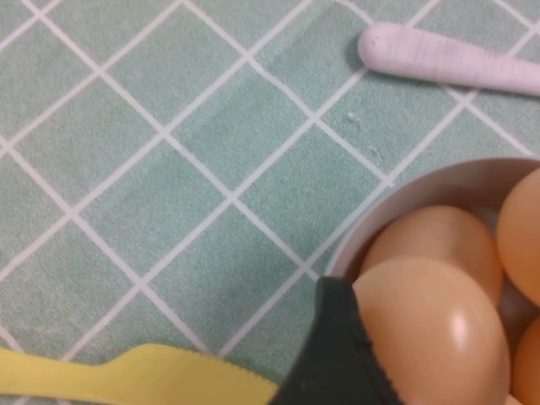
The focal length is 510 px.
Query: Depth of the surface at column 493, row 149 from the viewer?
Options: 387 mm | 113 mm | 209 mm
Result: 209 mm
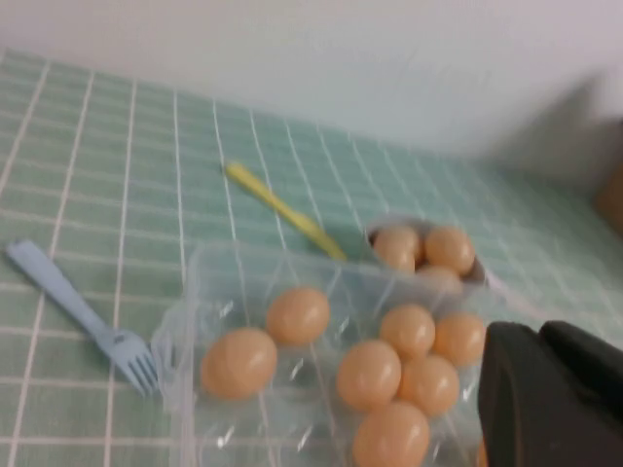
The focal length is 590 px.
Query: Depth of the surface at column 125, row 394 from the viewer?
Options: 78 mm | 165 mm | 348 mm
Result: 348 mm
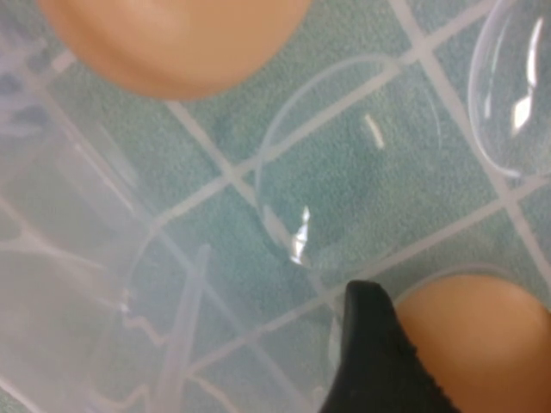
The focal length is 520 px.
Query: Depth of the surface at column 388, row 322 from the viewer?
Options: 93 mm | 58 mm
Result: 93 mm
